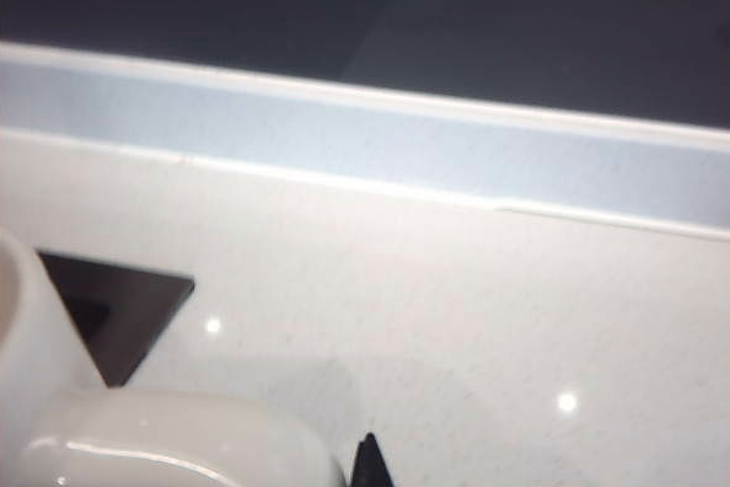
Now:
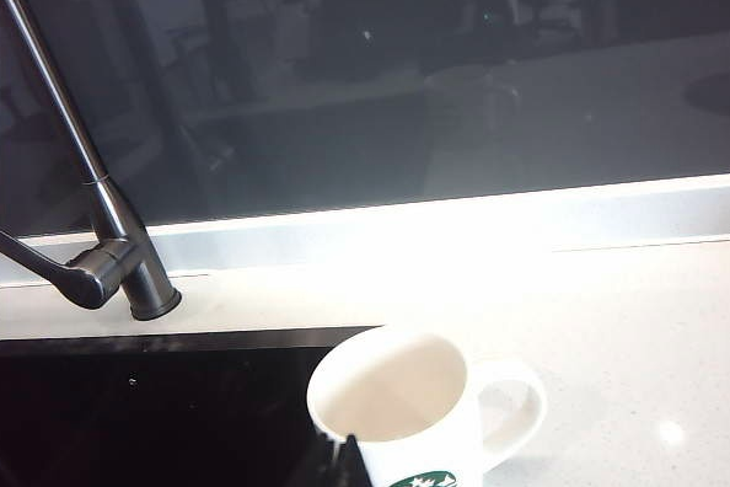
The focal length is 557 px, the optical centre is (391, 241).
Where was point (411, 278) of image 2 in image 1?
[268, 202]
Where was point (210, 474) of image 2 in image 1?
out of view
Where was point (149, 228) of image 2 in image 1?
out of view
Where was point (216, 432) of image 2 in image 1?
out of view
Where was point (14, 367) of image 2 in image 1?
out of view
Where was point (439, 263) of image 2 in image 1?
[322, 188]
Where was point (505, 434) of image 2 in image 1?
out of view
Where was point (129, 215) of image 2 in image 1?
out of view
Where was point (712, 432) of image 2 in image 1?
out of view
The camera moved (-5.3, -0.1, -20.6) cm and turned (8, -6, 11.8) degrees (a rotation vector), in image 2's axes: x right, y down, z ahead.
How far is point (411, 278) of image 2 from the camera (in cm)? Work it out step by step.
Same point in image 1: (268, 202)
Lens distortion: small
With the camera's turn undone = (268, 202) rotated by (-8, 6, -11.8) degrees = (330, 299)
Parallax in x = 330 - 411 = -81 px
Pixels from centre = 330 - 391 = -61 px
Depth = (focal length × move right - pixels from centre × move ahead) / parallax = (557 × (-5.3) - (-61) × (-20.6)) / (-81) = (-2952.1 - 1256.6) / (-81) = -4208.7 / (-81) = 52.0 cm
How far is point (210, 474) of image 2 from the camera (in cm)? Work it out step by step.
Same point in image 1: out of view, so can't triangulate
Depth by eye ≈ 51.4 cm
